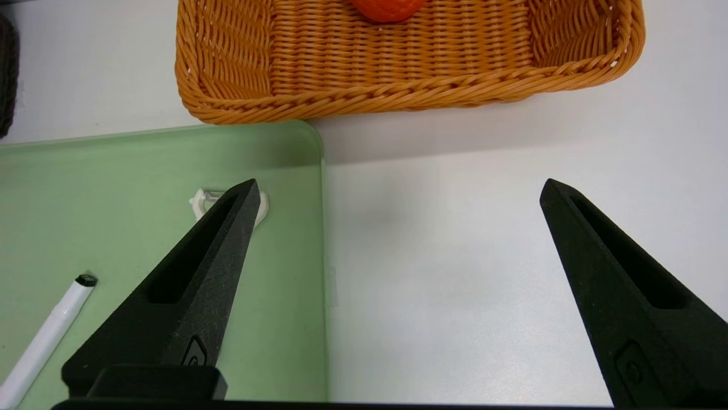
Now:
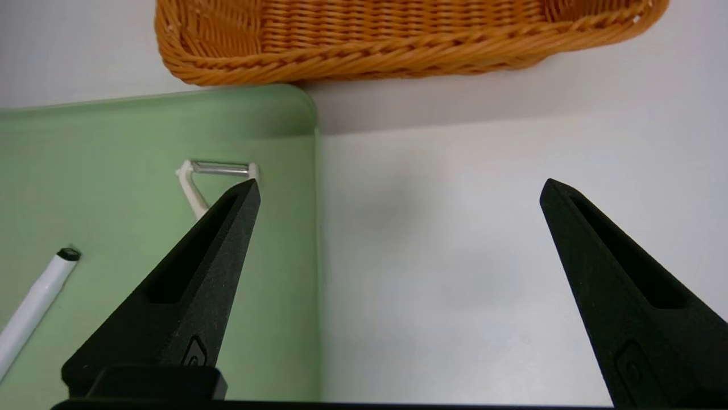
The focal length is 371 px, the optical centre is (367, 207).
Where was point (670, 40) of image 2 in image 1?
[650, 75]
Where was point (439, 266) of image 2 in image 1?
[441, 289]
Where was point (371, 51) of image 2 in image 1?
[375, 94]
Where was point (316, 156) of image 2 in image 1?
[322, 186]
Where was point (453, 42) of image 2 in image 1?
[449, 85]
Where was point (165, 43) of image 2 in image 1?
[185, 86]
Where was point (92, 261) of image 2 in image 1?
[108, 286]
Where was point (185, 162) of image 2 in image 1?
[198, 191]
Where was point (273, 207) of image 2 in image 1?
[282, 234]
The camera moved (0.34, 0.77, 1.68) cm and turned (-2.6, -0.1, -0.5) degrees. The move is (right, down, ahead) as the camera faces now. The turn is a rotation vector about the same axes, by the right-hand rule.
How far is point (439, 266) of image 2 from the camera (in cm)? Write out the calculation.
In image 1: (441, 289)
Lens distortion: small
Corrected for the turn = (441, 289) rotated by (2.6, 0.1, 0.5) degrees = (440, 272)
Parallax in y = 272 - 266 = 6 px, too small to triangulate
Estimated depth: about 27.1 cm
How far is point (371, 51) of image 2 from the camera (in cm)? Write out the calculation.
In image 1: (375, 94)
Lens distortion: small
Corrected for the turn = (375, 94) rotated by (2.6, 0.1, 0.5) degrees = (377, 75)
Parallax in y = 75 - 51 = 24 px
Pixels from centre = 75 - 207 = -132 px
Depth = (focal length * move down - pixels from centre * move ahead) / parallax = (371 * 0.77 - (-132) * 1.68) / 24 = (285.67 - (-221.76)) / 24 = 507.43 / 24 = 21.1 cm
